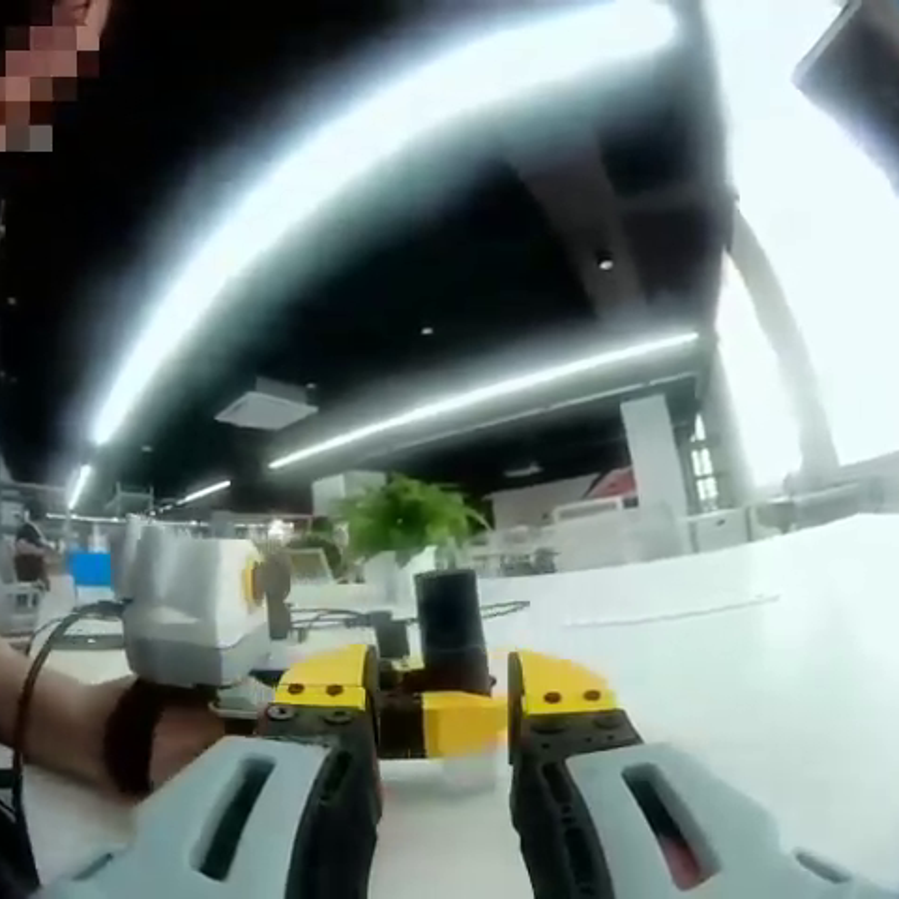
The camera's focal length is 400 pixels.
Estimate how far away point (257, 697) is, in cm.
12.9
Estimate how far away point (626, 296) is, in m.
2.845
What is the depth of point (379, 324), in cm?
296.1
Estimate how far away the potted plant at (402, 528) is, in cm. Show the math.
Actual size ≈ 27.3 cm
Opposite edges: (363, 565), (446, 489)
Apparent size = √((446 − 363)² + (565 − 489)²) = 113 px
Depth = focal length × actual size ÷ apparent size = 400 × 27.3 ÷ 113 = 96.6 cm
